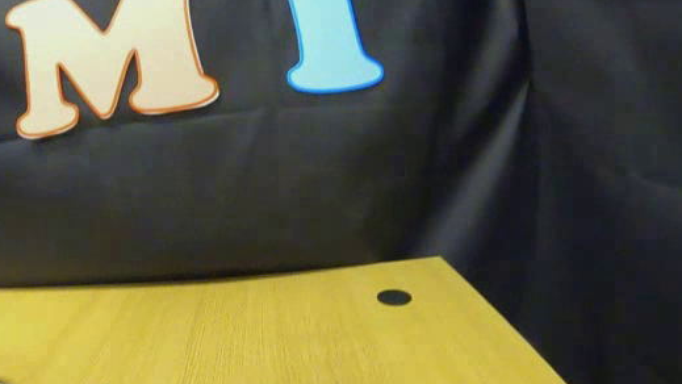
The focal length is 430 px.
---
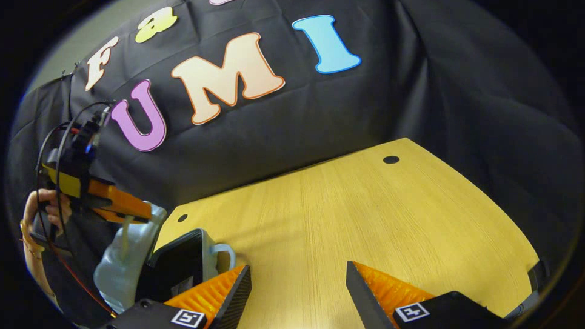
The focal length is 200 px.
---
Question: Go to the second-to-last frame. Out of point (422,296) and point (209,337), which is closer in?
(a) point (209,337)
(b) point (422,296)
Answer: (a)

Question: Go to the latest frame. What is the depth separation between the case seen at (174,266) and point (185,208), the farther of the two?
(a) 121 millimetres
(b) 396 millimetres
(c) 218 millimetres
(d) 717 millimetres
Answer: (b)

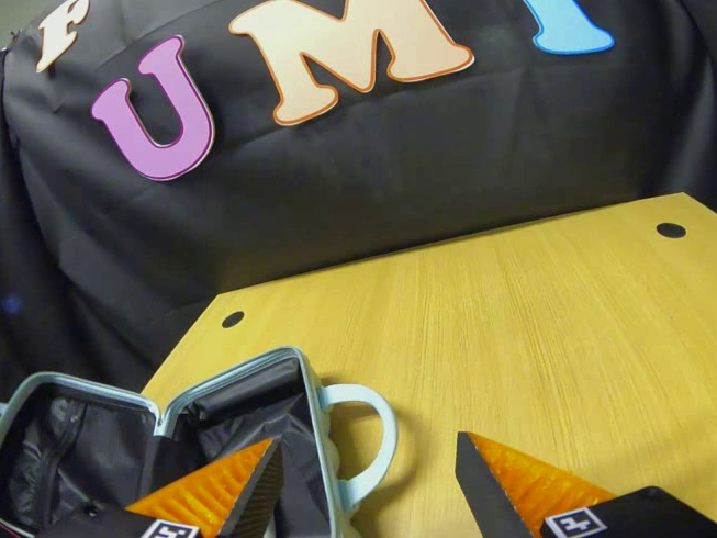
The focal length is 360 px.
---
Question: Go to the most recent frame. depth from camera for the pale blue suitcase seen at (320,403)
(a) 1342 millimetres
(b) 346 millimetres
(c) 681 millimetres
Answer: (b)

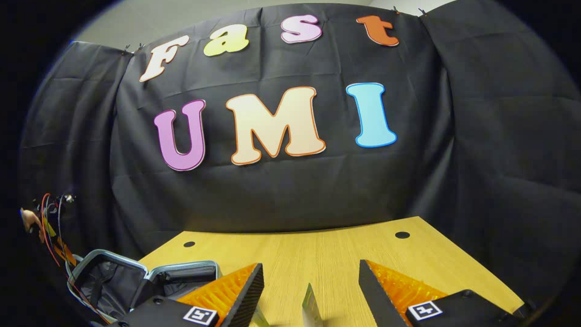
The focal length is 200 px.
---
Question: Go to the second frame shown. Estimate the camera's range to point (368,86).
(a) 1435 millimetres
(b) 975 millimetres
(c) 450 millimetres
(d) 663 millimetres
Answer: (d)

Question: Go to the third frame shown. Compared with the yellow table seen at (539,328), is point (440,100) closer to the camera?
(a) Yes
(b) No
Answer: (b)

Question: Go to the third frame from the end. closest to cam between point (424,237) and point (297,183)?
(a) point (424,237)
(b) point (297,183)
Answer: (a)

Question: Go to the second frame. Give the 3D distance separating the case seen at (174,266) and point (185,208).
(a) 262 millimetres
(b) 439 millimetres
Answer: (b)

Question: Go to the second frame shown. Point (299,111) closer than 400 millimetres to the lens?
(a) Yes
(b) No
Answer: (b)

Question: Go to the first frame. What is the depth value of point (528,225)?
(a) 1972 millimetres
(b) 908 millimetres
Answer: (b)

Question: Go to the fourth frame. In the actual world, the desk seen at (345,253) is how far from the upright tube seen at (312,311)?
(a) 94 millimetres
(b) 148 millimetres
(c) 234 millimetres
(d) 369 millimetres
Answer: (d)

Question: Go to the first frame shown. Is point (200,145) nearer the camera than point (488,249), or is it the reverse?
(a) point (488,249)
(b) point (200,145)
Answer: (b)

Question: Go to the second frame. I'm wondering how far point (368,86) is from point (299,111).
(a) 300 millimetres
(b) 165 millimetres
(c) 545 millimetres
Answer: (a)

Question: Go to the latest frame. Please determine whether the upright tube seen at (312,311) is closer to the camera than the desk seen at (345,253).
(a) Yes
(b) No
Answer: (a)

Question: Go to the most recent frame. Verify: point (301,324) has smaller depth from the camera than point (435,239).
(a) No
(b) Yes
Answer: (b)

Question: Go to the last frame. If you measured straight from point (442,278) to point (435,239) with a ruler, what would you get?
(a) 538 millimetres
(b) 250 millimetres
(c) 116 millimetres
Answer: (b)

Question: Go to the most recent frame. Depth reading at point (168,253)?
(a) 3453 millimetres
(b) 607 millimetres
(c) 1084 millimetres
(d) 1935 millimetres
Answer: (b)

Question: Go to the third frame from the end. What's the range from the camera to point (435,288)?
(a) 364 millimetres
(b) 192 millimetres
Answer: (b)

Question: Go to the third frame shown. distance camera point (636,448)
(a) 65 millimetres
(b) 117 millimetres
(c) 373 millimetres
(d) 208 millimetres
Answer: (d)

